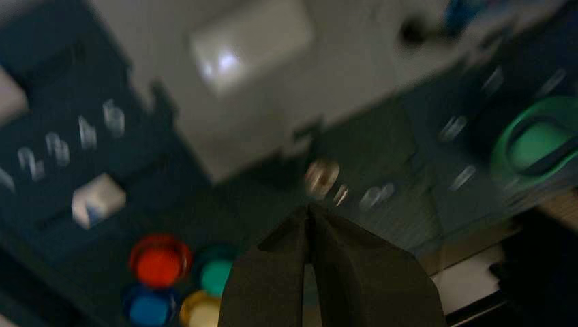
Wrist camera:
Going by depth from the camera, is the surface at <167, 16> the nearer one relative to the blurred switch at <321, 176>?
Yep
Going by depth from the camera, is the surface at <82, 112> the nearer one relative to the surface at <215, 298>?
Yep
Going by depth from the camera, is the surface at <154, 48> the nearer one relative to the surface at <382, 121>?
Yep
Going by depth from the camera, is the surface at <185, 295> the nearer one relative to the surface at <184, 139>?
Nope
what is distance between the blurred switch at <321, 176> and the surface at <184, 139>
Report lengths in metres. A rough figure will do. Just the number.
0.07
